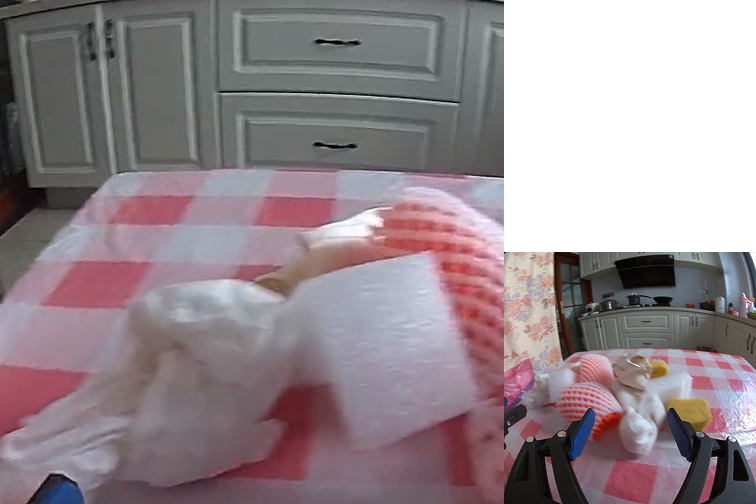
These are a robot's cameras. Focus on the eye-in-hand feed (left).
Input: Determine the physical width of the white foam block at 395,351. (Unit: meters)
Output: Approx. 0.063 meters.
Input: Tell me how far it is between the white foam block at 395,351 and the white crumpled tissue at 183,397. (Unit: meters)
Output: Approx. 0.075 meters.
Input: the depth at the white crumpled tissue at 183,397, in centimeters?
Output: Approx. 19.5 centimeters.
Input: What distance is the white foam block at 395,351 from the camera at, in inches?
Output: Approx. 7.7 inches.
